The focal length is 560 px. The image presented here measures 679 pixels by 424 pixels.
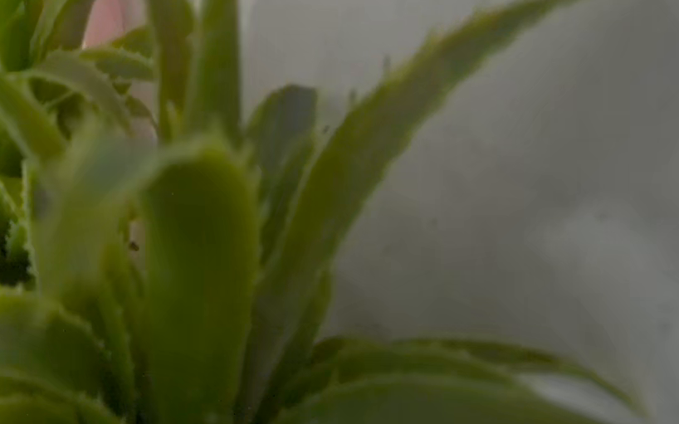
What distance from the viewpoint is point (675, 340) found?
0.229ft

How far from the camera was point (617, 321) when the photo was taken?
7.4 centimetres

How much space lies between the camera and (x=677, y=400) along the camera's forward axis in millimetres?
71

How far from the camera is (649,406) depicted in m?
0.073

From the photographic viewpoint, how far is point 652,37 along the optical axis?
0.215ft

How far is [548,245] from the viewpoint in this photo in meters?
0.079
